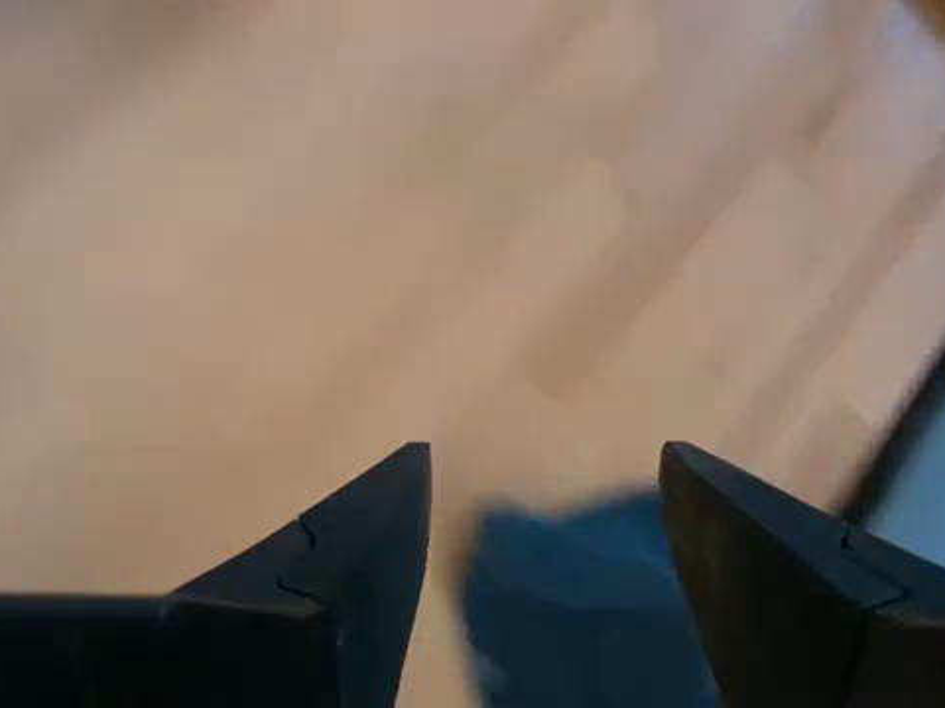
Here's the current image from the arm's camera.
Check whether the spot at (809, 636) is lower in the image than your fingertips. yes
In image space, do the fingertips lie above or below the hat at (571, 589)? above
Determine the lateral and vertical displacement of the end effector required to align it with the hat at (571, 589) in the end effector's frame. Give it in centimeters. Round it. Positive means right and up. (+4, -16)
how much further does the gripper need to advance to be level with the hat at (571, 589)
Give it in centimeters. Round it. 17
